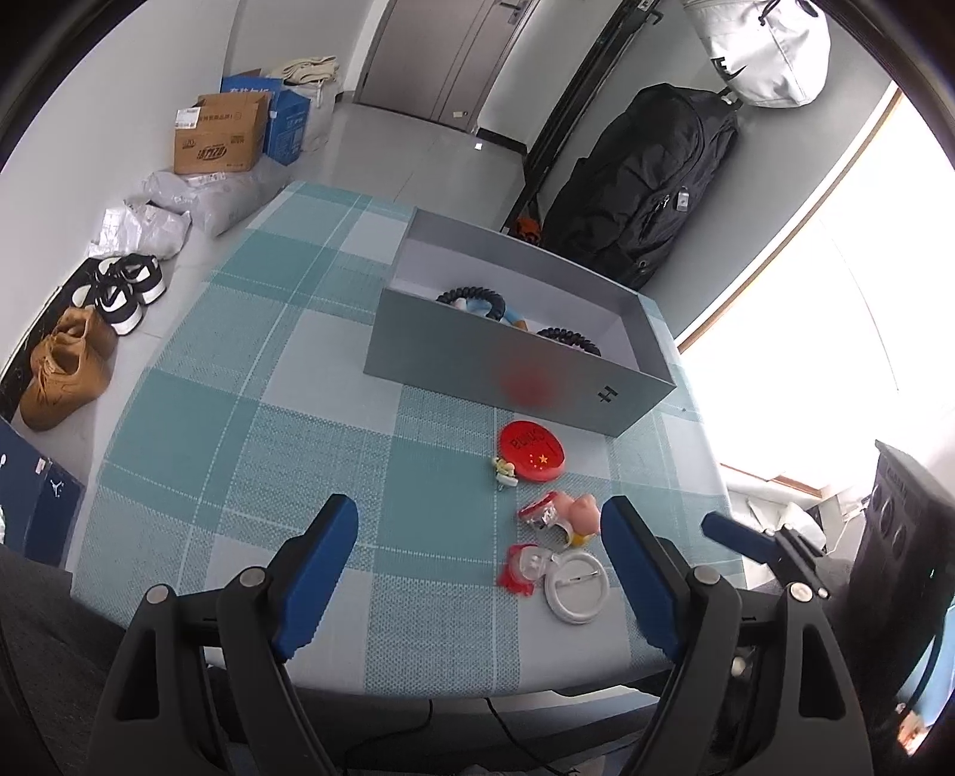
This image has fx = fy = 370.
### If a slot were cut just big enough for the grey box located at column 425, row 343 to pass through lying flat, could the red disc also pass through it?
yes

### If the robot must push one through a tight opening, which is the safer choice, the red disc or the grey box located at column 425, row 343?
the red disc

